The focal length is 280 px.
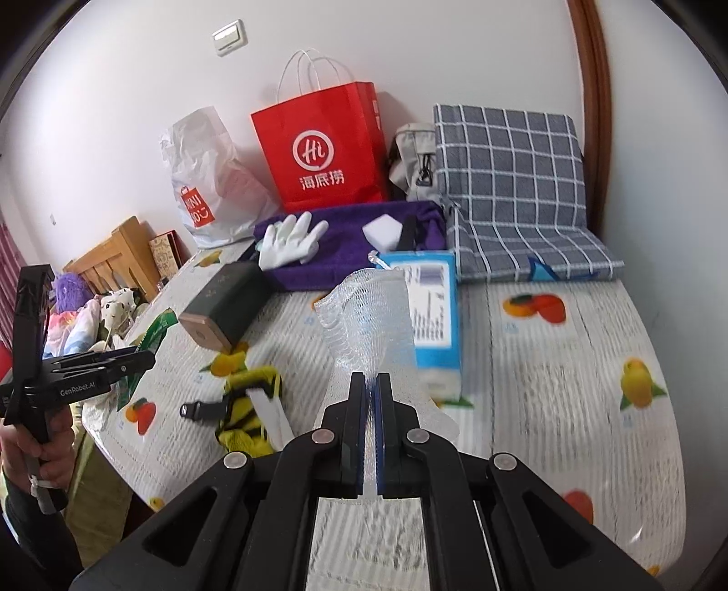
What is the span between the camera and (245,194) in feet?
1.733

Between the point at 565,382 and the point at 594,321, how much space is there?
105 millimetres

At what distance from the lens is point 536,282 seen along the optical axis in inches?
12.99

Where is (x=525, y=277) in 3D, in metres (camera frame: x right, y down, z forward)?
(0.202, -0.041, 0.323)

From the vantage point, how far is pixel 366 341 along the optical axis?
133 mm

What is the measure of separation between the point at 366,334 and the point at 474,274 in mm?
246

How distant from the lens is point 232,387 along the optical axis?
0.888ft

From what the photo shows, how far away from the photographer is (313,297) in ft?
1.282

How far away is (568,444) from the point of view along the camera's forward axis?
178 mm

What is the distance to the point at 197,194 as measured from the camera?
47.5 centimetres

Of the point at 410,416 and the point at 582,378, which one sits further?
the point at 582,378

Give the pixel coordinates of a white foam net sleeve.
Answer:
[364,318]

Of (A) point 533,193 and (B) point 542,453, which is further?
(A) point 533,193

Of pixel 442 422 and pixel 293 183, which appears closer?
pixel 442 422

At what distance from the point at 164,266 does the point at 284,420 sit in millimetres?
990

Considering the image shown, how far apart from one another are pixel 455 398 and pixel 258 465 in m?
0.205

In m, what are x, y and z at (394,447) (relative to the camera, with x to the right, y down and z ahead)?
(0.007, 0.040, 0.075)

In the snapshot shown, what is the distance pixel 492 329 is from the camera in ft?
0.953
